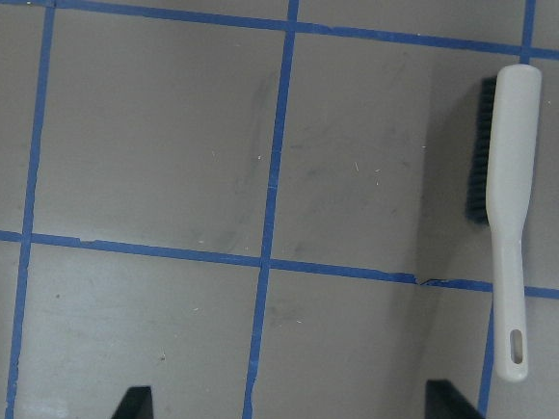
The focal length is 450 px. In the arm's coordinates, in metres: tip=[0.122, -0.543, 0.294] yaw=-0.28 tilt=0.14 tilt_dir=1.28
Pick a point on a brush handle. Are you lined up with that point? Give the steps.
Brush handle: pixel (519, 81)
Where the gripper would land: (267, 299)
Gap right in the image ≈ 0.226 m
Gap up in the image ≈ 0.196 m
Image right, in the arm's axes = (cos(yaw), sin(yaw)) = (cos(-0.28), sin(-0.28)) = (0.961, -0.276)
Image up, in the arm's axes = (-sin(yaw), cos(yaw)) = (0.276, 0.961)
Move = gap right · image right + gap up · image up = 0.226 · (0.961, -0.276) + 0.196 · (0.276, 0.961) = (0.271, 0.126) m
Goal = tip + move = (0.122, -0.543) + (0.271, 0.126) = (0.393, -0.417) m
Distance to move = √(0.271² + 0.126²) = 0.299 m
Lined up (within 0.02 m)? 0.299 ≥ 0.02, so no
